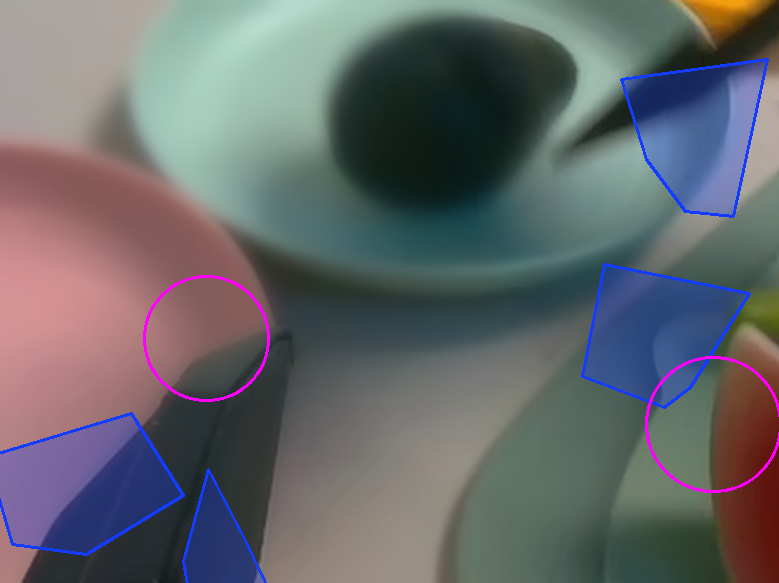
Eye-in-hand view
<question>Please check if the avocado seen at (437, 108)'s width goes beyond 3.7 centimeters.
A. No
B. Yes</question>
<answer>B</answer>
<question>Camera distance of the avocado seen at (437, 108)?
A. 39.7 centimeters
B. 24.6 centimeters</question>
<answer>B</answer>
